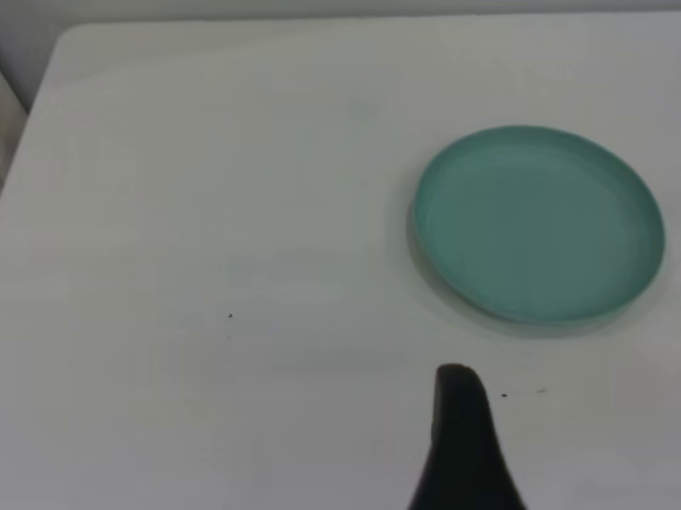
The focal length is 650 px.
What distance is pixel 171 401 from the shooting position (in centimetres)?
46.6

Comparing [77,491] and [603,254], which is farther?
[603,254]

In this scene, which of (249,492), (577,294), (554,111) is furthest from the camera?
(554,111)

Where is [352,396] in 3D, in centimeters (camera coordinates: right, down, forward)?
(0.4, 9.6, 46.7)

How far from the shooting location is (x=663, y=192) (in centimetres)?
56.5

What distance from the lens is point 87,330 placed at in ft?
1.63

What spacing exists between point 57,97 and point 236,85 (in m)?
0.17

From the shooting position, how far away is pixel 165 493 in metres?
0.43

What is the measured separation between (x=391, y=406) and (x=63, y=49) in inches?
19.66

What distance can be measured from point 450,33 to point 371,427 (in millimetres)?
431

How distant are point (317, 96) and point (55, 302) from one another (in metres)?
0.30

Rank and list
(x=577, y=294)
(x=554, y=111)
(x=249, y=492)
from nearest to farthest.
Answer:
(x=249, y=492) → (x=577, y=294) → (x=554, y=111)

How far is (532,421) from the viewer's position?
1.498 ft

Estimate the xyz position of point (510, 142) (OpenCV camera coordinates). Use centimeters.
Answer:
(14.5, -10.8, 58.5)

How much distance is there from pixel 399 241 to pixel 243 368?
0.540ft

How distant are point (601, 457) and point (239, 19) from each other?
0.55 metres

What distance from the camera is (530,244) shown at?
1.750 ft

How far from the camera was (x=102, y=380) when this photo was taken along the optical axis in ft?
1.56

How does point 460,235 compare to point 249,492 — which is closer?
point 249,492

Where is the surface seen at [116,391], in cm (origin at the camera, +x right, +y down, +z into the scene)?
(-16.5, 9.2, 47.0)

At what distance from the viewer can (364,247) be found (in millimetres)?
536

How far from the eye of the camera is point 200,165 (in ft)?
1.92
